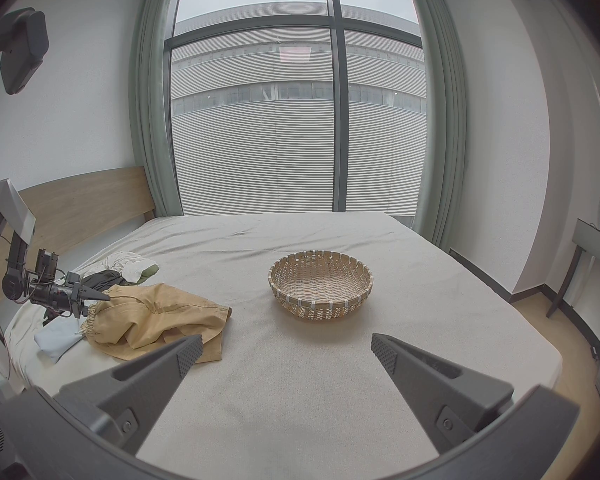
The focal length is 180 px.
<question>What's the range from the camera to the surface at 254,123 in mm? Digits only.</question>
<answer>1265</answer>
<question>What's the range from the camera to the surface at 433,299 in mm? Digits only.</question>
<answer>460</answer>
<question>What's the range from the camera to the surface at 231,121 in mm? Digits only.</question>
<answer>1241</answer>
<question>What's the range from the camera to the surface at 357,342 in mm? Digits only.</question>
<answer>349</answer>
<question>What's the range from the camera to the surface at 420,106 in mm? Digits only.</question>
<answer>1151</answer>
